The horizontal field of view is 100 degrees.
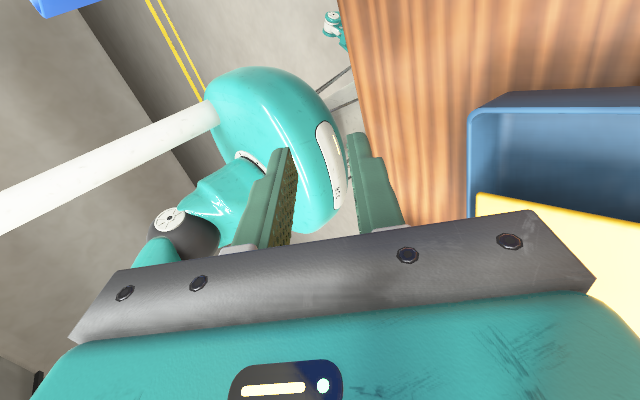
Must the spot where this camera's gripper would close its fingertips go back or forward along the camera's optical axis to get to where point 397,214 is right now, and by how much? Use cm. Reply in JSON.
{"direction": "back", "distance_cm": 6.4}

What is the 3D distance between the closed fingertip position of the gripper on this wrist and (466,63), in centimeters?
10.6

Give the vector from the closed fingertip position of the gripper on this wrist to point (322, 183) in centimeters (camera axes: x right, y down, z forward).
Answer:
(0.4, -0.4, 31.9)

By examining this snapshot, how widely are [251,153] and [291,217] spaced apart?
1.371 feet

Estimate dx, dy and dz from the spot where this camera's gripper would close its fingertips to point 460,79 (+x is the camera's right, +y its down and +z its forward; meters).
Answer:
(0.088, -0.052, 0.019)

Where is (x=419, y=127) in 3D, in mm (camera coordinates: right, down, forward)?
(78, -57, 211)

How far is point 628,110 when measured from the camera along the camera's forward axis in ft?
0.33

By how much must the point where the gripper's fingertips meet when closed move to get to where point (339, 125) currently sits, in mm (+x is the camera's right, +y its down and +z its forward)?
(44, -147, 469)

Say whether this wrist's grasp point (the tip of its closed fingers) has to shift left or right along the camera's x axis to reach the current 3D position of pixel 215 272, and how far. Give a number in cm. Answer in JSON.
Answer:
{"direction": "left", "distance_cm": 2.7}

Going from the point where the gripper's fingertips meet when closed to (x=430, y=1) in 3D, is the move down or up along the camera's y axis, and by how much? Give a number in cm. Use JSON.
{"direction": "up", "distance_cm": 9.1}

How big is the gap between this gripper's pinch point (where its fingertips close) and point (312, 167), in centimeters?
29.6

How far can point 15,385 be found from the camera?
4.70 m

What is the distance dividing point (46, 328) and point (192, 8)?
6677mm

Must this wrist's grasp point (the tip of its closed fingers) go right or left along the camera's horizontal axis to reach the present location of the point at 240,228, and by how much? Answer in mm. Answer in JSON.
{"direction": "left", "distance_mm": 30}

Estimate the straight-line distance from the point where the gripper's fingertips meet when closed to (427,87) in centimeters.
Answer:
9.9

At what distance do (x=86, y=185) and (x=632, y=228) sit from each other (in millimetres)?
588

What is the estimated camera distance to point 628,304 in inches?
5.34

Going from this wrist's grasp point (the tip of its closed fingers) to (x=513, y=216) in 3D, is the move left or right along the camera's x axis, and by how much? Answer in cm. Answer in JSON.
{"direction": "right", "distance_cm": 4.3}

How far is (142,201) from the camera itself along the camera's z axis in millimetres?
5760

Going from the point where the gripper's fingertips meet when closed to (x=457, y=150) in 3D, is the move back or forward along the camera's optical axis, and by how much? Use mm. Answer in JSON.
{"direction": "forward", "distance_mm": 48}
